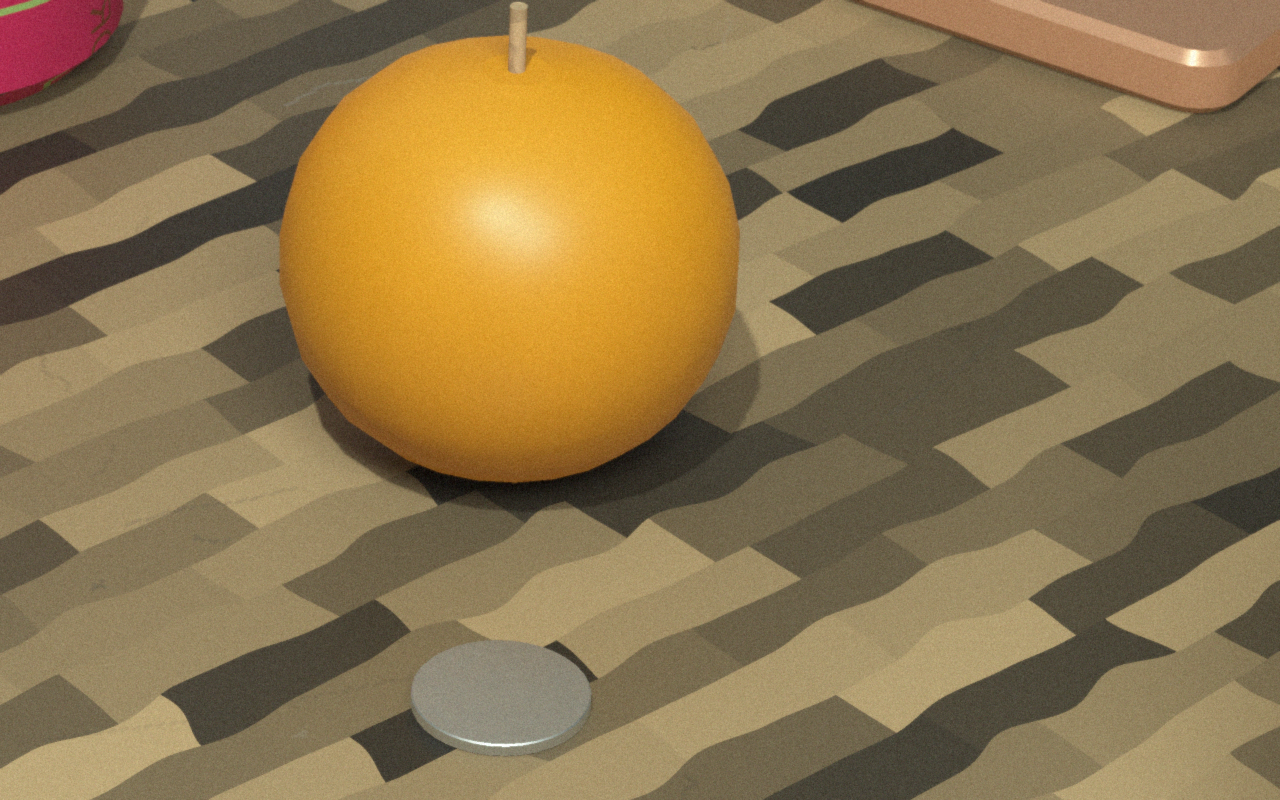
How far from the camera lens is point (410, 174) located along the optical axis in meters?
0.638

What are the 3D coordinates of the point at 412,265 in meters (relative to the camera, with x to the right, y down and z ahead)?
(-0.032, -0.019, 0.635)

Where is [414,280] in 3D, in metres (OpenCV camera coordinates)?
(-0.031, -0.017, 0.635)

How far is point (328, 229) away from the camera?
0.644 meters

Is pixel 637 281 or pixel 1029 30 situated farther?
pixel 1029 30

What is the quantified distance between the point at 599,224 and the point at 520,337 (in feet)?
0.063

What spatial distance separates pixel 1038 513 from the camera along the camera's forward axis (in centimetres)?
67.2

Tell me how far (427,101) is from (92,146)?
124mm

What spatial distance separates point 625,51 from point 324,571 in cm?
16.9

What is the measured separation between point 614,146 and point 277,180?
0.387 feet

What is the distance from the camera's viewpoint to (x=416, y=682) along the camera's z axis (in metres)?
0.625

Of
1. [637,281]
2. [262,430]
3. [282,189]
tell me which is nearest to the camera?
[637,281]

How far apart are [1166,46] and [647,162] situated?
16.1 centimetres

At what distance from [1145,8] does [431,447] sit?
194 mm

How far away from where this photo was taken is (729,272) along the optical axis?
2.153 ft

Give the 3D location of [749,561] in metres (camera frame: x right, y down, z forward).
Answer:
(0.016, 0.023, 0.657)

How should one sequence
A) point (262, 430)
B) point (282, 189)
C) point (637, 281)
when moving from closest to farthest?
point (637, 281)
point (262, 430)
point (282, 189)

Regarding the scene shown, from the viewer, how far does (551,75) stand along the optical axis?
25.55 inches

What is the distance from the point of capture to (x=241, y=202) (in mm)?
739

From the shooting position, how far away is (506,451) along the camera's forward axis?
64.8 centimetres

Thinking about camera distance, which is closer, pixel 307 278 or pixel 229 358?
pixel 307 278

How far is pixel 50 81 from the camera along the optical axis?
763 mm
